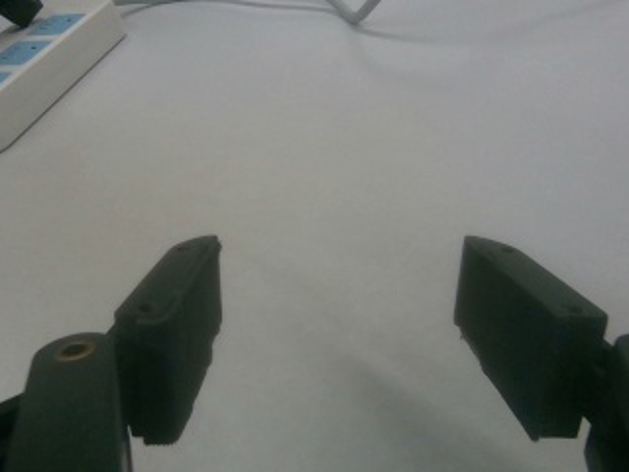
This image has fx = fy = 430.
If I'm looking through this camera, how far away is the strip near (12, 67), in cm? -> 26
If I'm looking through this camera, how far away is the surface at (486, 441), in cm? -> 13
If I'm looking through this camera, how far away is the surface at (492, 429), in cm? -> 13
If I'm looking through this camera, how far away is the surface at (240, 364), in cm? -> 15
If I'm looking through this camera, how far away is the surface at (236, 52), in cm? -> 29
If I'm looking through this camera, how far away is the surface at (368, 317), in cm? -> 16
